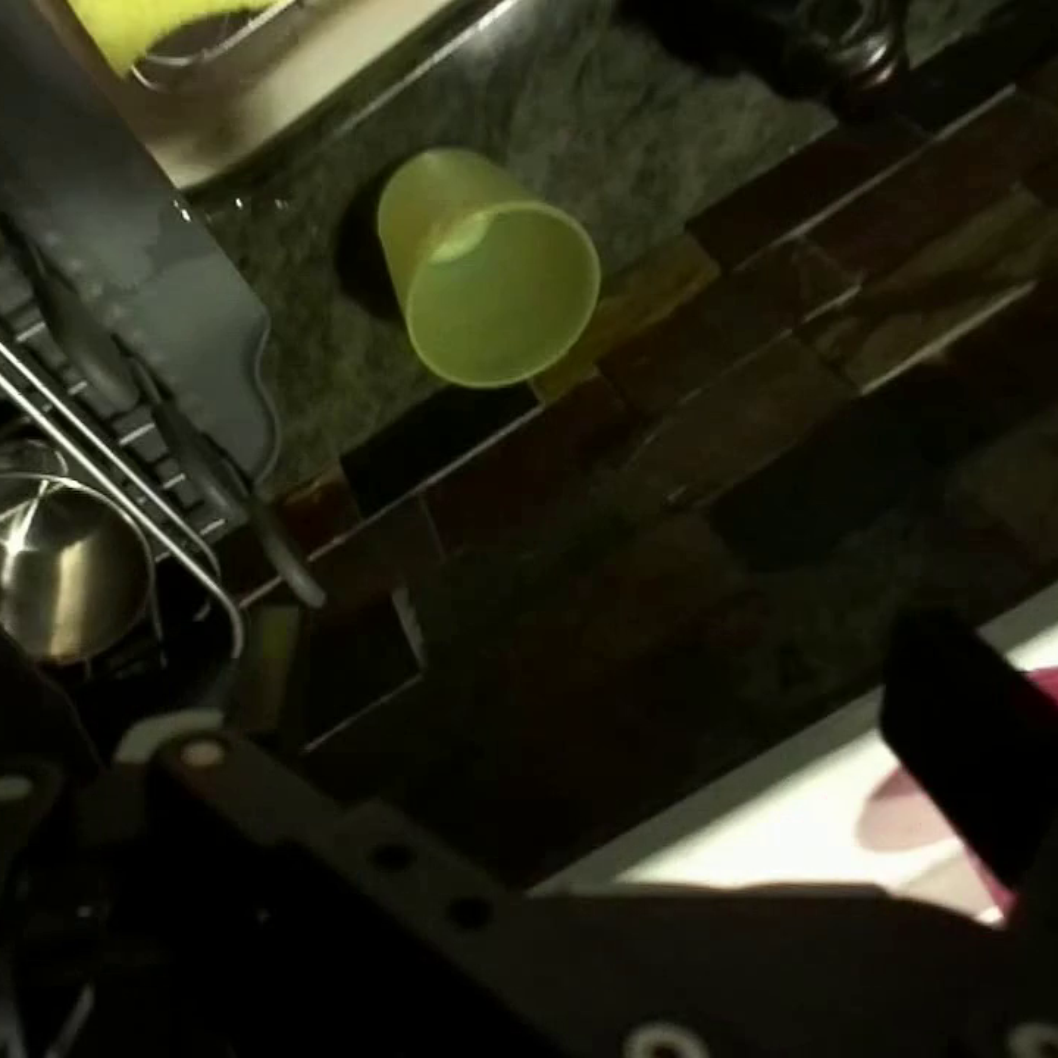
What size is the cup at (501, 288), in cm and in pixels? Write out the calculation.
Physical size: about 9.5 cm
Edge pixels: (454, 148), (530, 374)
Size in pixels = sqrt((530 - 454)^2 + (374 - 148)^2) = 238 px
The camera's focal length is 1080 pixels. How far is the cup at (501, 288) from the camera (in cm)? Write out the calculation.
Distance from the camera = focal length * physical size / size in pixels = 1080 * 9.5 / 238 = 43.1 cm
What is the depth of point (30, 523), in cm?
42.2
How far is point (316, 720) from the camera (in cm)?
44.7
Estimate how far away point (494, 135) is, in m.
0.448
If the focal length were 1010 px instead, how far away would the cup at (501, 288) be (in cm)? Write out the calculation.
Distance from the camera = focal length * physical size / size in pixels = 1010 * 9.5 / 238 = 40.3 cm
